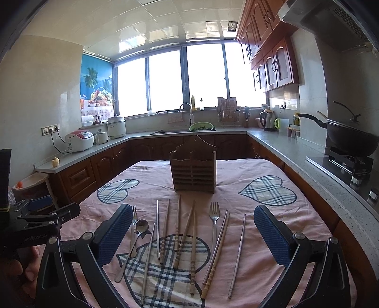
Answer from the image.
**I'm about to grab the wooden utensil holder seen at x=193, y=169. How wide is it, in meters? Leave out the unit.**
0.139

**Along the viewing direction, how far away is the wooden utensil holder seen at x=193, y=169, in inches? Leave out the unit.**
17.1

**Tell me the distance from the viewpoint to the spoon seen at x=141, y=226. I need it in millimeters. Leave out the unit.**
309

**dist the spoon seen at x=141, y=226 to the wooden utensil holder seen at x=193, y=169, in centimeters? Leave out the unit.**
22.0

